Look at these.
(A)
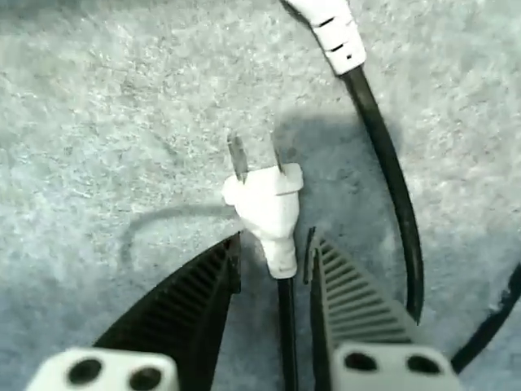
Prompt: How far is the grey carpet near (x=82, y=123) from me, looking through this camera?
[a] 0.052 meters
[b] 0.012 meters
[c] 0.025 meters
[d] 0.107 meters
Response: [d] 0.107 meters

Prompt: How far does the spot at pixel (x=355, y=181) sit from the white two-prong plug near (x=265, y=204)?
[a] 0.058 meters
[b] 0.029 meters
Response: [b] 0.029 meters

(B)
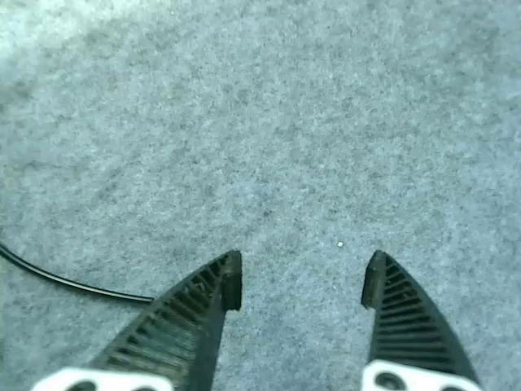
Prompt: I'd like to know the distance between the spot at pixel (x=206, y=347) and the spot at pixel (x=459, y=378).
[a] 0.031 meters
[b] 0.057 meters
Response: [b] 0.057 meters

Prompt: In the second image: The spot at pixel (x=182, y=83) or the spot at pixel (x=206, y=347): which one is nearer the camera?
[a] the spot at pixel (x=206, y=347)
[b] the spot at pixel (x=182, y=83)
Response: [a] the spot at pixel (x=206, y=347)

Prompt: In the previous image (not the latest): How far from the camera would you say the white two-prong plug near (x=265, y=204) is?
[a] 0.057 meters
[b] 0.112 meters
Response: [b] 0.112 meters

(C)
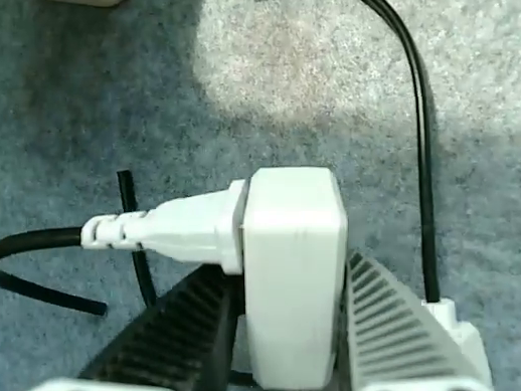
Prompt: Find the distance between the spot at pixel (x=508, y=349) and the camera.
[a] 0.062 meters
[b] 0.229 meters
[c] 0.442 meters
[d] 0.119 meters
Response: [d] 0.119 meters

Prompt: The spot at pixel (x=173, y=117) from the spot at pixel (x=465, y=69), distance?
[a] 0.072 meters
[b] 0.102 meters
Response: [b] 0.102 meters

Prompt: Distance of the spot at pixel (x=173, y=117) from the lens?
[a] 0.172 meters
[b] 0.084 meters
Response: [a] 0.172 meters

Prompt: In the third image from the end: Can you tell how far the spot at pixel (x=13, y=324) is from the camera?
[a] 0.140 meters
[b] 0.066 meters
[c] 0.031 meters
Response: [a] 0.140 meters

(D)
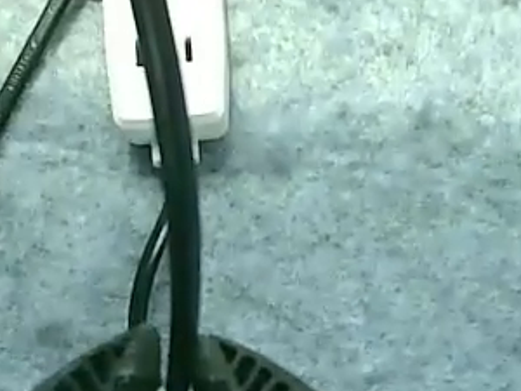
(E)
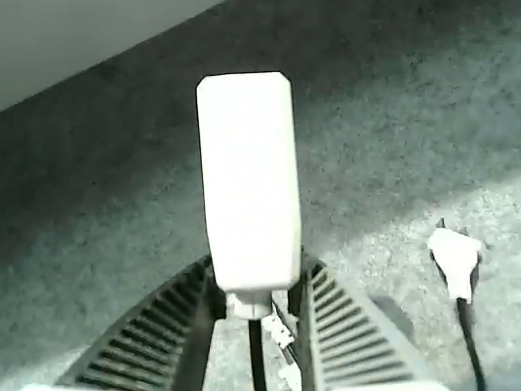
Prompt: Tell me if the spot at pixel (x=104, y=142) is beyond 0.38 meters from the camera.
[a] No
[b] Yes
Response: [a] No

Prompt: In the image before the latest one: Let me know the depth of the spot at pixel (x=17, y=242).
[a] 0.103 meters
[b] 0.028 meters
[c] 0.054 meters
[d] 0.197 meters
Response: [d] 0.197 meters

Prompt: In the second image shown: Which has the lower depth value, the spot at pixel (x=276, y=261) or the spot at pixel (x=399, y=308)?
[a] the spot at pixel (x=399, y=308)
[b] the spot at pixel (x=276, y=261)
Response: [a] the spot at pixel (x=399, y=308)

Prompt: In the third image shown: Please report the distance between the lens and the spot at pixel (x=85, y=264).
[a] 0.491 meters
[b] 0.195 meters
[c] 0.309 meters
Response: [b] 0.195 meters

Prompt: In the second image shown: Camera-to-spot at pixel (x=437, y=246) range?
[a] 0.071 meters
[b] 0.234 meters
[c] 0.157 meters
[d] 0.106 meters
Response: [c] 0.157 meters

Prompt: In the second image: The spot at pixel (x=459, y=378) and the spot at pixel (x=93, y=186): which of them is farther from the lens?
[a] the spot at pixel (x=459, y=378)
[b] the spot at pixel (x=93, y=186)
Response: [b] the spot at pixel (x=93, y=186)

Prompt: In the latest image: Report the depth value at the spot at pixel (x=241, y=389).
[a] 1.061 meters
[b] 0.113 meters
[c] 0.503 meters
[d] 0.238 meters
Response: [d] 0.238 meters

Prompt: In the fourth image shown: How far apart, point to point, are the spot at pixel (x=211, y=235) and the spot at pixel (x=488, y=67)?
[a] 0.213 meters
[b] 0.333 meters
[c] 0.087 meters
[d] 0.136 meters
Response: [c] 0.087 meters

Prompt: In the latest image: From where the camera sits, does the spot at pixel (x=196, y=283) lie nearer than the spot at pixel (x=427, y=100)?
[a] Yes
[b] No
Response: [a] Yes

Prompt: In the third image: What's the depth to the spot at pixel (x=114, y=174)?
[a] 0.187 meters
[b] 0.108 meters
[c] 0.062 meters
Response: [a] 0.187 meters

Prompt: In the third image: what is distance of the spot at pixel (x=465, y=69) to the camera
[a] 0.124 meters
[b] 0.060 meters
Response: [a] 0.124 meters

